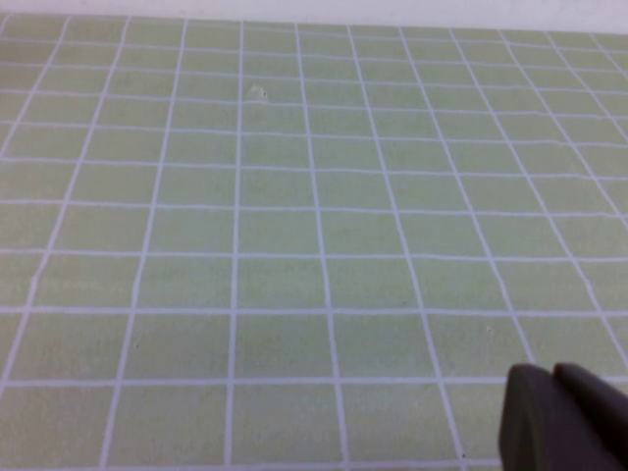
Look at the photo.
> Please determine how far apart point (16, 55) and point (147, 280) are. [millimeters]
218 mm
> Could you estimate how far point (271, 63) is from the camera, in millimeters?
413 mm
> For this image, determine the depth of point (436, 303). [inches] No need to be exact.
11 in
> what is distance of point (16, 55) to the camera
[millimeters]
391 mm
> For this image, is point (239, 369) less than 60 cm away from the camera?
Yes
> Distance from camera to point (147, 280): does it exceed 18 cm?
Yes
